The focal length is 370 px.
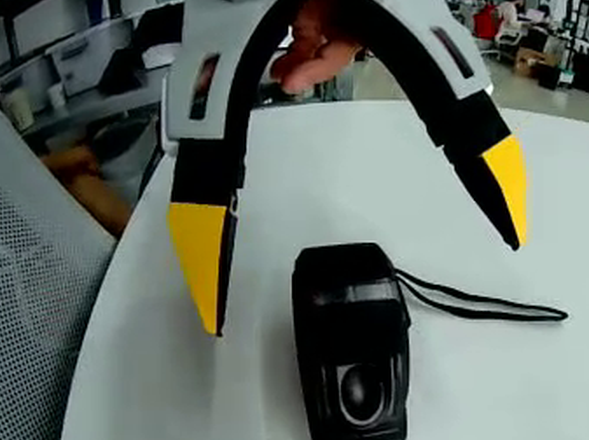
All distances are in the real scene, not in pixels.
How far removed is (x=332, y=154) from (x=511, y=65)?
455.9 cm

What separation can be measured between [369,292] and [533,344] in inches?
5.65

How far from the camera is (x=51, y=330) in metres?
0.237

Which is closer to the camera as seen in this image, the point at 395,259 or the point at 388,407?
the point at 388,407

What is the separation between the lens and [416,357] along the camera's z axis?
0.195 metres

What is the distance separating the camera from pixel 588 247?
25.8cm

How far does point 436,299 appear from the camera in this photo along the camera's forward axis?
22.8 centimetres

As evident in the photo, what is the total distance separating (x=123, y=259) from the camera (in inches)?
11.97

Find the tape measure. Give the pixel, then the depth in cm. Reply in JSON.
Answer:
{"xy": [348, 353], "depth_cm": 12.6}

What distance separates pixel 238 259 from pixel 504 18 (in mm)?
4707

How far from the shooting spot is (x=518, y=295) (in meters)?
0.222

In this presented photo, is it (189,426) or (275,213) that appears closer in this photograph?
(189,426)

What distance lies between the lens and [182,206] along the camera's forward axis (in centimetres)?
12.8

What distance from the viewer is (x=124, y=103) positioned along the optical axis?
1018 millimetres

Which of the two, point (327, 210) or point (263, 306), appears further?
point (327, 210)

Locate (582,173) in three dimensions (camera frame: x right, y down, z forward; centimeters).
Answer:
(35.5, -8.3, 36.7)

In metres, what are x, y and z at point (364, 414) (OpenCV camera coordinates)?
(0.025, 0.073, 0.123)

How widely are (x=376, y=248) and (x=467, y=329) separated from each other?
10.4 centimetres
